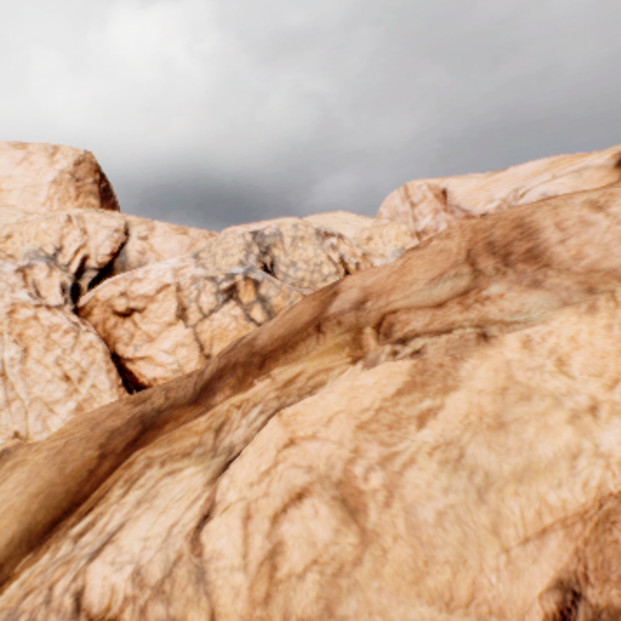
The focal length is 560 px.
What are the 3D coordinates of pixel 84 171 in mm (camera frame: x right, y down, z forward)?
(-28125, -17204, 65611)

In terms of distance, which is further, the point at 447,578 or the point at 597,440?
the point at 597,440

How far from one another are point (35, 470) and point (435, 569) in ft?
19.9

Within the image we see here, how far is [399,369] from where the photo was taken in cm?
492

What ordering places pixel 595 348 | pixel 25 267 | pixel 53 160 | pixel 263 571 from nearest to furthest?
pixel 263 571
pixel 595 348
pixel 25 267
pixel 53 160

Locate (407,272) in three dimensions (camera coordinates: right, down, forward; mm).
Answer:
(1451, -591, 9020)

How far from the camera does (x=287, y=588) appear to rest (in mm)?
3809

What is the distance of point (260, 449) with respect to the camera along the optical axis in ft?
14.2

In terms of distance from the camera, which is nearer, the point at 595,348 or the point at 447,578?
the point at 447,578

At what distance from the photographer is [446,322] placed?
270 inches

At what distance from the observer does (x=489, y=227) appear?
9.54 meters

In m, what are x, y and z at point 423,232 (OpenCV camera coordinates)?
(10.03, -7.21, 53.73)

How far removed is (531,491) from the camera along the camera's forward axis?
4286 mm

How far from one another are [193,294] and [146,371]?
6151 mm

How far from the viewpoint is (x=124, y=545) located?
502cm

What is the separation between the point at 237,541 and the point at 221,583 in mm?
307

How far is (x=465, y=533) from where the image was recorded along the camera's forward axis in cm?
409

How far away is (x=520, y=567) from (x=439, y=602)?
0.65m

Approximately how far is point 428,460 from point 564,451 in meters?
0.96

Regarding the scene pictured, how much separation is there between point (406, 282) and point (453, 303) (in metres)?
1.11

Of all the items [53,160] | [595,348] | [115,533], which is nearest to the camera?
[595,348]

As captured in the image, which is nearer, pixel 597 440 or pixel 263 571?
pixel 263 571

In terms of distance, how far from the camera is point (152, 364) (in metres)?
34.4
